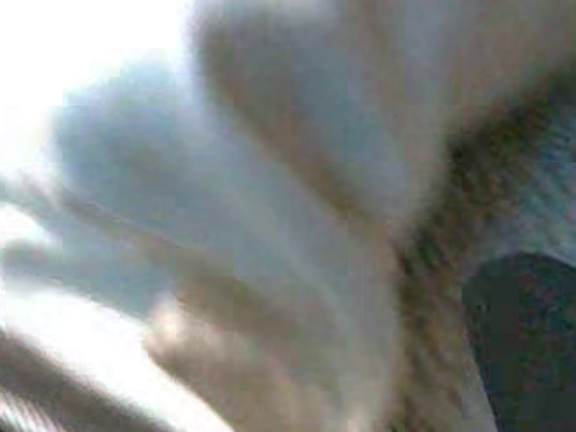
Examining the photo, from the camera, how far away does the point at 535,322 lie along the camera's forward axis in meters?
0.090

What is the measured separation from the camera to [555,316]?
0.085m

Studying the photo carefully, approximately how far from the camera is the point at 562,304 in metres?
0.085

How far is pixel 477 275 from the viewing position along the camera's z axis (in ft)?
0.351

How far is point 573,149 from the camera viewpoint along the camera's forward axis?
207 millimetres

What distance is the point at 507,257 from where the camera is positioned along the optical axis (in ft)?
0.332

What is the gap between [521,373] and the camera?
9.4 centimetres
